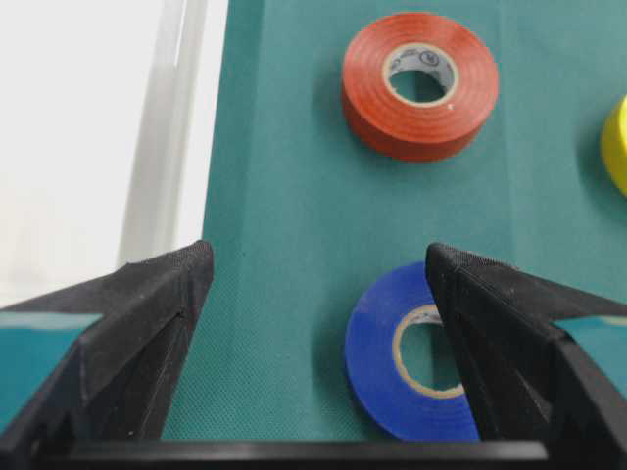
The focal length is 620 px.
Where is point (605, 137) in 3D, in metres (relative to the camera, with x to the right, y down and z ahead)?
(0.147, -0.045, 0.301)

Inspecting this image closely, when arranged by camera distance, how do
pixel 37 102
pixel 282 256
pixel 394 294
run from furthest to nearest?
pixel 37 102 > pixel 282 256 > pixel 394 294

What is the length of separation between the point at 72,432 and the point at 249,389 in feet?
0.535

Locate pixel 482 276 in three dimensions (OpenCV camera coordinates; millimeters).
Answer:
(37, 9, 128)

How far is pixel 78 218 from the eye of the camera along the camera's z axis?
277mm

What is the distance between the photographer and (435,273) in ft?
0.542

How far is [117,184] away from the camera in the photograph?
0.285m

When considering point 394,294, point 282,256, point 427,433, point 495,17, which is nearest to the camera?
point 427,433

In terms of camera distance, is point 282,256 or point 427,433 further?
point 282,256

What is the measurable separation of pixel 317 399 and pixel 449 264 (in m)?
0.124

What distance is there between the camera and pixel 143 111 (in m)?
0.300

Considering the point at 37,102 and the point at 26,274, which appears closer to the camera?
the point at 26,274

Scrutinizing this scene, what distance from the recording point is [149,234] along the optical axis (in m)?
0.276

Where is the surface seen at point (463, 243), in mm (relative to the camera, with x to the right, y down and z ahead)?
(73, 6, 283)

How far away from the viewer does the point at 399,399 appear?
0.237 m

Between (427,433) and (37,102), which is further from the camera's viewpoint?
(37,102)

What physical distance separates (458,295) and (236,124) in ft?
0.596

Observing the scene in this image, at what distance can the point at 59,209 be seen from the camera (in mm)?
279

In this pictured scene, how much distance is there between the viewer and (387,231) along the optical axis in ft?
0.929

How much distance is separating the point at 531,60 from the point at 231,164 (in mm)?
166

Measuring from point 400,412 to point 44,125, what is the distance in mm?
207

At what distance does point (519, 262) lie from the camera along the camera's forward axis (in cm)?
28.1

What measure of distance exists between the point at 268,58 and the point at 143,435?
0.231 metres
